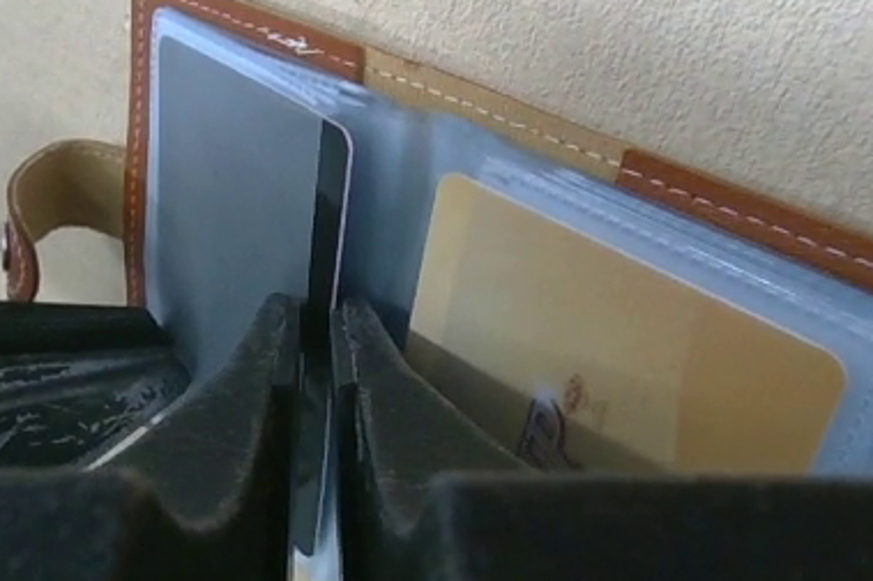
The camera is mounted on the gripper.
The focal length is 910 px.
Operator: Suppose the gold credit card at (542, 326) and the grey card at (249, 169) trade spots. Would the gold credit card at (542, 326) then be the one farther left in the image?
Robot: yes
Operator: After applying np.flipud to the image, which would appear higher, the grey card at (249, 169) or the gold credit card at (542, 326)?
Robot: the gold credit card
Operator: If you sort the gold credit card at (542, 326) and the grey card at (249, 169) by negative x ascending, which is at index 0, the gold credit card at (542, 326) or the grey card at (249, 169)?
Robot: the gold credit card
